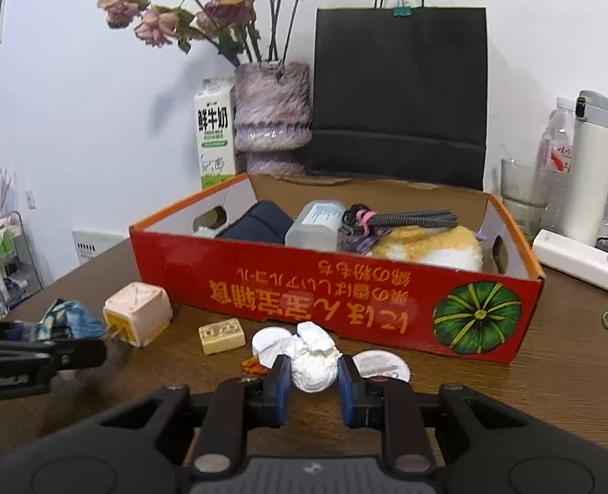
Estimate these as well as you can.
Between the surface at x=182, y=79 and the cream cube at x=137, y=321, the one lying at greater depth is the surface at x=182, y=79.
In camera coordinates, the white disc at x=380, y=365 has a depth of 200 mm.
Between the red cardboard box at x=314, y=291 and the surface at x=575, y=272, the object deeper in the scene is the surface at x=575, y=272.
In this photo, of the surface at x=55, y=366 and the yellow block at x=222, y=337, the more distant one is the yellow block at x=222, y=337.
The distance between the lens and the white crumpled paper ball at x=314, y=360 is 139 mm.
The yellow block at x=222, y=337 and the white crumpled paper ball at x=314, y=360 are 111 mm apart.
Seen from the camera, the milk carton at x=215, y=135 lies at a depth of 572 mm.
